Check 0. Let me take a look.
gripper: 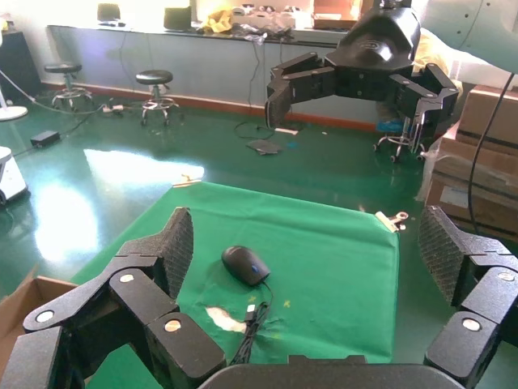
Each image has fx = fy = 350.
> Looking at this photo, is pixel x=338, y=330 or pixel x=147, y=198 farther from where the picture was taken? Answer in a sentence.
Pixel x=147, y=198 is further away.
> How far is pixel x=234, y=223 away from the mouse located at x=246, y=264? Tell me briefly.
Somewhere around 16.6 centimeters.
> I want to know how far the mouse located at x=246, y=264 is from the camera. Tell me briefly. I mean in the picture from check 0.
About 66.0 centimeters from the camera.
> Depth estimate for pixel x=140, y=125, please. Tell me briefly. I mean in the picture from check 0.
Roughly 375.3 centimeters from the viewpoint.
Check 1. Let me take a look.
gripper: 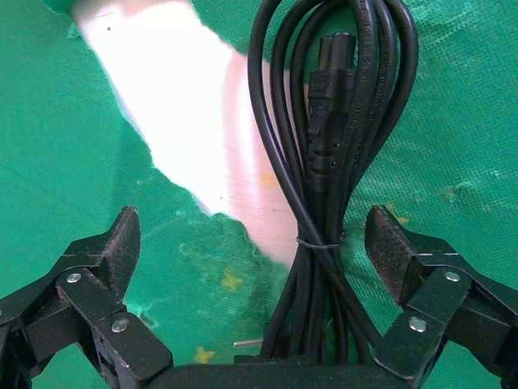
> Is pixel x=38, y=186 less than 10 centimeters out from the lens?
Nope
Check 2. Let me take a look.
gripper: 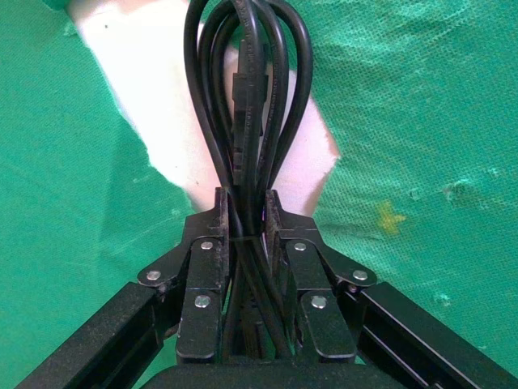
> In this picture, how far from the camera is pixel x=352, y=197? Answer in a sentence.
Pixel x=352, y=197 sits about 16.7 centimeters away.
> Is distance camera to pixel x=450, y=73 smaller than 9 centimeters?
Nope
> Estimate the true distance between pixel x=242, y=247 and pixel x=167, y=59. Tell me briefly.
About 10.0 centimeters.
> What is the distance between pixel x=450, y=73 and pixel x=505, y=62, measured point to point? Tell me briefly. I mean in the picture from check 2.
Roughly 1.8 centimeters.
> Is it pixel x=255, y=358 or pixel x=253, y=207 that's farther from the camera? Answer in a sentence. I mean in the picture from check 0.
I'd go with pixel x=253, y=207.
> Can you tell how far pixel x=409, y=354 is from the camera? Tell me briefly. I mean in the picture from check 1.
Around 7.8 centimeters.
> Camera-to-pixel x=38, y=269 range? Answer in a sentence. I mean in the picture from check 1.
That's 25.2 centimeters.
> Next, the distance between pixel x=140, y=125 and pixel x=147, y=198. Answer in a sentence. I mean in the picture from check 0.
I'd say 139.8 centimeters.
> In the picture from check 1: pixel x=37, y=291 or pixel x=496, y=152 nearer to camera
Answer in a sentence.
I'd say pixel x=37, y=291.
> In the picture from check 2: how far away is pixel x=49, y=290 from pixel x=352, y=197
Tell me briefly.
Just about 23.3 centimeters.
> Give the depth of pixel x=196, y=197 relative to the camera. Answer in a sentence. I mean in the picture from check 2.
It's roughly 19.1 centimeters from the lens.
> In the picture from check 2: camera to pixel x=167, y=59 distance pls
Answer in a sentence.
It's 17.2 centimeters away.
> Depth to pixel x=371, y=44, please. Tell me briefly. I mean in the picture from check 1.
Around 12.3 centimeters.
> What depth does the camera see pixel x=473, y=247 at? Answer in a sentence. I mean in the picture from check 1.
Its depth is about 16.0 centimeters.
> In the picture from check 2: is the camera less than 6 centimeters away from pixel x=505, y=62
Nope
